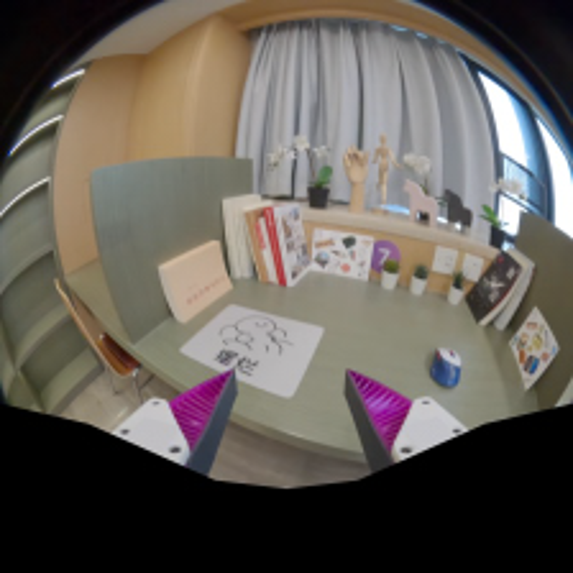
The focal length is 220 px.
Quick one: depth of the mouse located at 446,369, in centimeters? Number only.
32.5
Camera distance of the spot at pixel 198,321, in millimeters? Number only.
523
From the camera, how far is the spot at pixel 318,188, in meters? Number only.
0.754
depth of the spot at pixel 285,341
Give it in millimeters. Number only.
466
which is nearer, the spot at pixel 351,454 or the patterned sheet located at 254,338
spot at pixel 351,454
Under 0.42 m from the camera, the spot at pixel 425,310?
No
